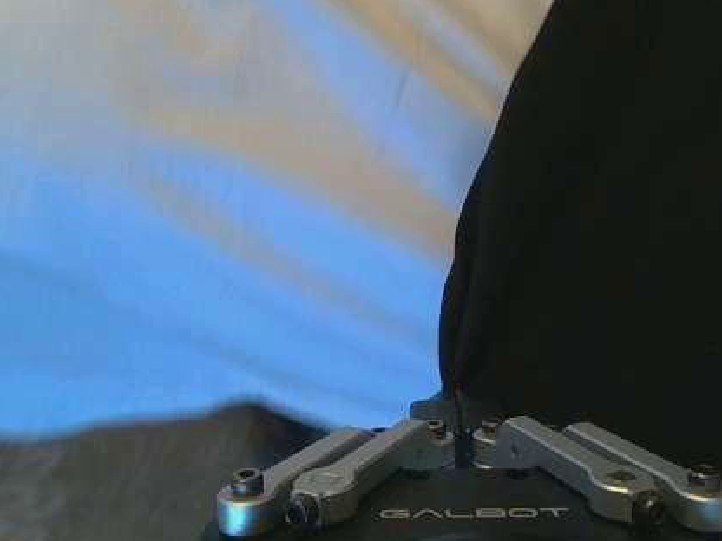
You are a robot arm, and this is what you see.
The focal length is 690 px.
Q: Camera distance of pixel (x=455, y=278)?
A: It's about 29.1 centimetres away.
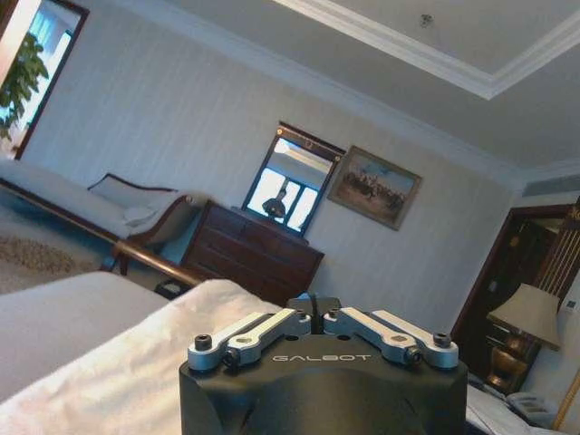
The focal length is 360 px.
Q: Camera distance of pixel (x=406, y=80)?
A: It's about 296.5 centimetres away.
